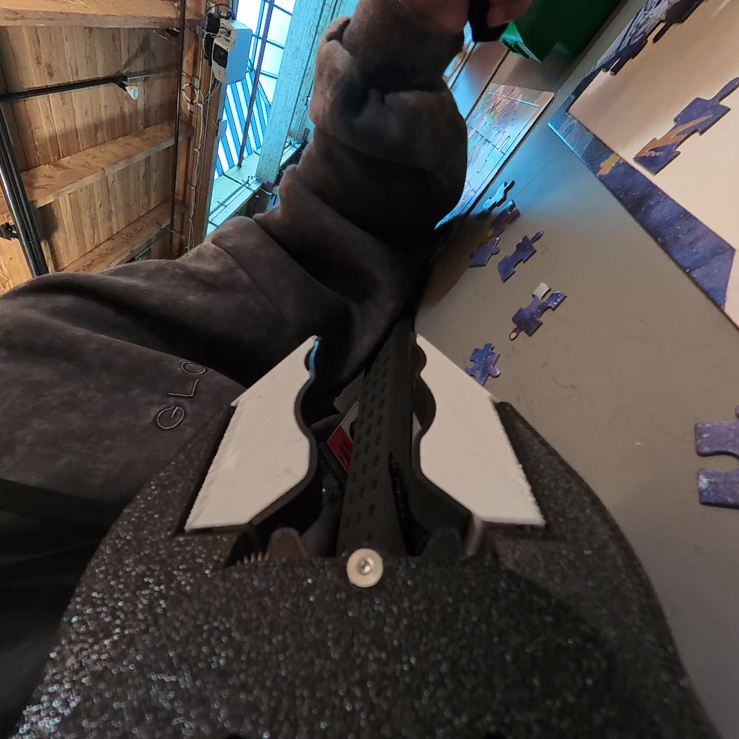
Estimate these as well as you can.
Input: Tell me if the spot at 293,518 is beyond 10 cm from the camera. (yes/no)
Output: no
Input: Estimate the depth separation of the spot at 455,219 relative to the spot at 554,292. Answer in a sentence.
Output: Seen from the camera, the spot at 455,219 lies further off than the spot at 554,292 by about 21.2 cm.
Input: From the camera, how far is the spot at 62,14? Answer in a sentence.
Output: From the lens, the spot at 62,14 is about 229.7 cm away.
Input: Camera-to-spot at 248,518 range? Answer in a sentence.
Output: The spot at 248,518 lies at roughly 6.3 cm from the camera.
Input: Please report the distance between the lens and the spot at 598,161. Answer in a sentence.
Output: The camera sees the spot at 598,161 at a depth of 21.0 cm.
